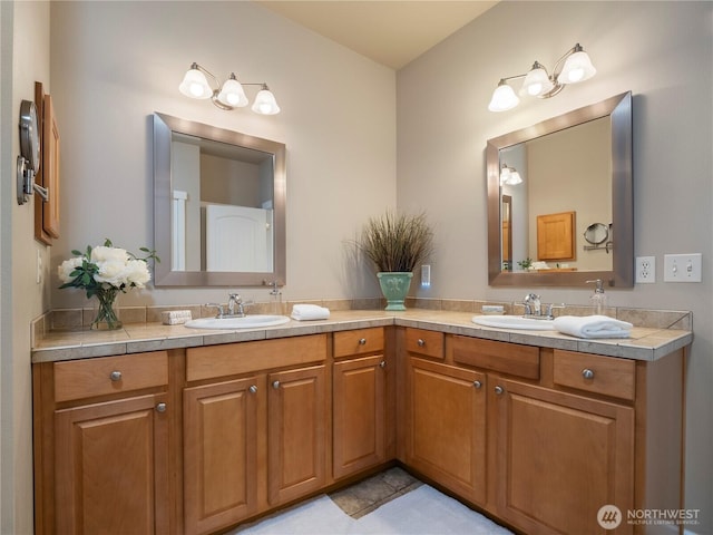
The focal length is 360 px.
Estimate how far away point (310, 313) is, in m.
1.82
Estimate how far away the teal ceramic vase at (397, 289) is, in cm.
234.2
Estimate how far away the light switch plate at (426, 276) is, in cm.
250.4
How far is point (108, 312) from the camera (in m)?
1.50
